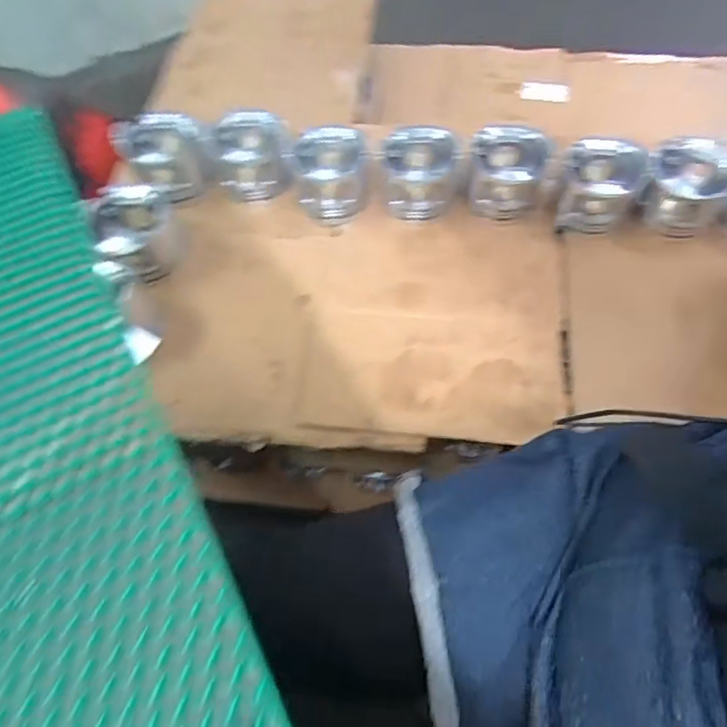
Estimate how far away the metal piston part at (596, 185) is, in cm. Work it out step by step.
Opposite edges: (599, 137), (599, 233)
Real size ≈ 14.0 cm
Apparent size = 233 - 137 = 96 px
Focal length ≈ 530 px
Depth = focal length × real size / apparent size = 530 × 14.0 / 96 = 77.3 cm
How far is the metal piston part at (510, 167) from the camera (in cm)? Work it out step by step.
Opposite edges: (508, 125), (508, 220)
Real size ≈ 14.0 cm
Apparent size = 220 - 125 = 95 px
Depth = focal length × real size / apparent size = 530 × 14.0 / 95 = 78.1 cm
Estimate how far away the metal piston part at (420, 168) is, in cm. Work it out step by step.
Opposite edges: (420, 126), (420, 220)
Real size ≈ 14.0 cm
Apparent size = 220 - 126 = 94 px
Depth = focal length × real size / apparent size = 530 × 14.0 / 94 = 78.9 cm
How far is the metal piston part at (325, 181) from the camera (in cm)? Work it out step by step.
Opposite edges: (331, 126), (331, 225)
Real size ≈ 14.8 cm
Apparent size = 225 - 126 = 99 px
Depth = focal length × real size / apparent size = 530 × 14.8 / 99 = 79.2 cm
